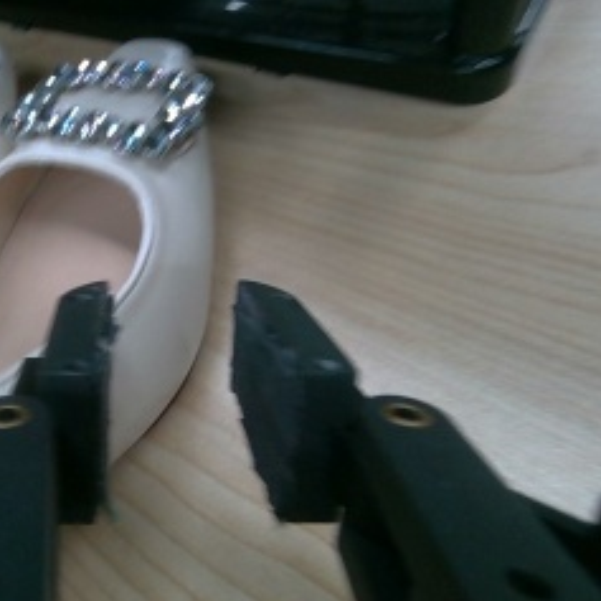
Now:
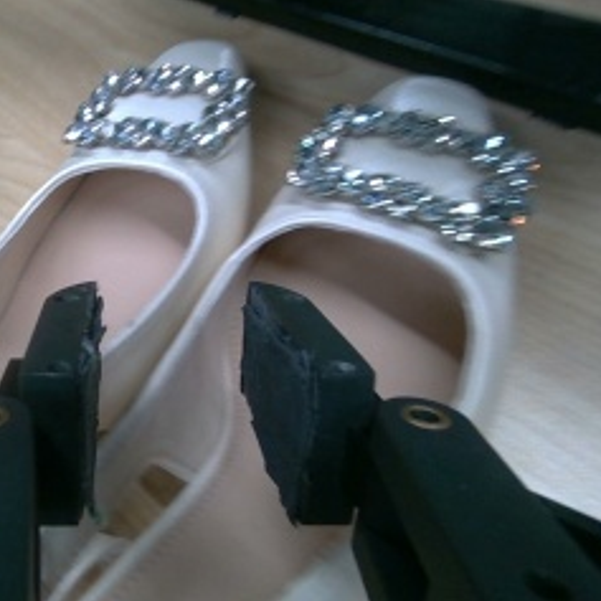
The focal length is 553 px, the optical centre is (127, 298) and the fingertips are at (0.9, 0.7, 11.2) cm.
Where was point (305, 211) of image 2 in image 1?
[16, 154]
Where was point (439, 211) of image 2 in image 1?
[118, 133]
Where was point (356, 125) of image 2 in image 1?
[69, 78]
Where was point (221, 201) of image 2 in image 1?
out of view
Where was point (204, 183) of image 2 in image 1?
out of view
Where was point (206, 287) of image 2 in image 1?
out of view
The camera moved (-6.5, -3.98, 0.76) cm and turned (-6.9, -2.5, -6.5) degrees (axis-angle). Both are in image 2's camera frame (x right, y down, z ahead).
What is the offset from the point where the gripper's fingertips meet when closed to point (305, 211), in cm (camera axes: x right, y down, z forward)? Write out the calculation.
In image 1: (16, 154)
Lens distortion: small
Without the rotation = (16, 154) rotated by (6.9, 2.5, 6.5) degrees = (58, 71)
Disparity in x = 58 − 305 = -247 px
Pixels from centre = 58 − 127 = -69 px
Depth = (focal length × move right − pixels from centre × move ahead) / disparity = (553 × (-6.5) − (-69) × 0.76) / (-247) = (-3594.5 − (-52.44)) / (-247) = -3542.06 / (-247) = 14.3 cm
Right of the camera = (x − centre x) × depth / focal length = (305 − 127) × 14.3 / 553 = 4.6 cm
Down from the camera = (y − centre y) × depth / focal length = (211 − 298) × 14.3 / 553 = -2.2 cm
From the fingertips = (right, down, depth) − fingertips = (4.6, -2.2, 14.3) − (0.9, 0.7, 11.2) = (3.7, -2.9, 3.1) cm
Between the fingers? no
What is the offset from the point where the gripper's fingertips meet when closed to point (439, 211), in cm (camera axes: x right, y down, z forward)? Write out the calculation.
In image 1: (118, 133)
Lens distortion: small
Without the rotation = (118, 133) rotated by (6.9, 2.5, 6.5) degrees = (166, 59)
Disparity in x = 166 − 439 = -273 px
Pixels from centre = 166 − 127 = 39 px
Depth = (focal length × move right − pixels from centre × move ahead) / disparity = (553 × (-6.5) − 39 × 0.76) / (-273) = (-3594.5 − 29.64) / (-273) = -3624.14 / (-273) = 13.3 cm
Right of the camera = (x − centre x) × depth / focal length = (439 − 127) × 13.3 / 553 = 7.5 cm
Down from the camera = (y − centre y) × depth / focal length = (211 − 298) × 13.3 / 553 = -2.1 cm
From the fingertips = (right, down, depth) − fingertips = (7.5, -2.1, 13.3) − (0.9, 0.7, 11.2) = (6.6, -2.8, 2.1) cm
Between the fingers? no
